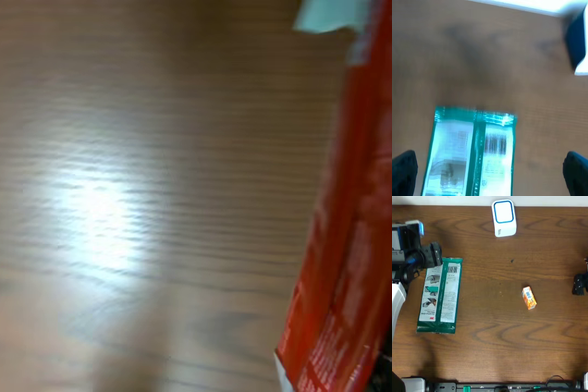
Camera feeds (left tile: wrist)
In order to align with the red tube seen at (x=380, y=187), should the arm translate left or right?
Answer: right
